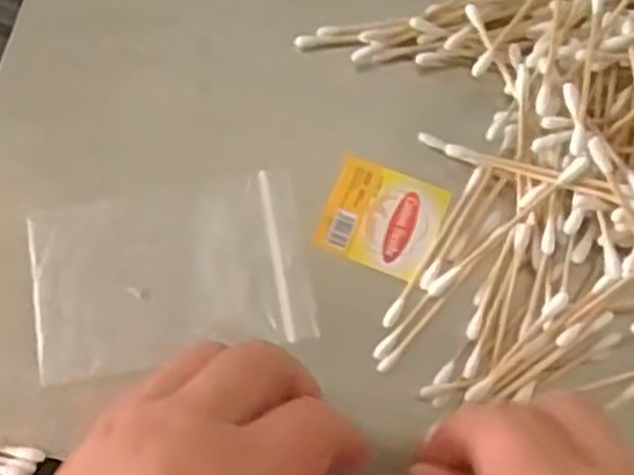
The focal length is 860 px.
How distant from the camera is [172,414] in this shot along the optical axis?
0.250 metres

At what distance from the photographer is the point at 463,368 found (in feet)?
1.023

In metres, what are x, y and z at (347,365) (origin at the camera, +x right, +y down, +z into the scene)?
(0.011, 0.047, 0.314)

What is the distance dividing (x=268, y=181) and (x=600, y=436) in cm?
15.3

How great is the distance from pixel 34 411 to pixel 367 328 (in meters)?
0.125

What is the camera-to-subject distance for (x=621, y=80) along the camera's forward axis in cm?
32.7

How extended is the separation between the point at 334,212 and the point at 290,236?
0.065 ft

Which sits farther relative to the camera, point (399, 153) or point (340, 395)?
point (399, 153)

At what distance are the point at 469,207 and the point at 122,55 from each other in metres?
0.150

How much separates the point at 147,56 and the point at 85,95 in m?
0.030

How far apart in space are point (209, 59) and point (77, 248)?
92 millimetres

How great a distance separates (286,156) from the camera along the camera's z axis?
33.8 centimetres

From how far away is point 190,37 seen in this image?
34.7 centimetres

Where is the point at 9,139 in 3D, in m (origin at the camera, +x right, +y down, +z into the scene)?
(-0.121, -0.039, 0.334)

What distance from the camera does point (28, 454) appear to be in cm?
30.3

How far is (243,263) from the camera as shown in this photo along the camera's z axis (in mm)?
325

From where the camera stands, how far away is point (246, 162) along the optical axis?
33.5 cm

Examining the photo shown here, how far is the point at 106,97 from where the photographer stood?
33.9 cm

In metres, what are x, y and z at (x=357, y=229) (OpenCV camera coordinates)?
(0.016, -0.003, 0.330)
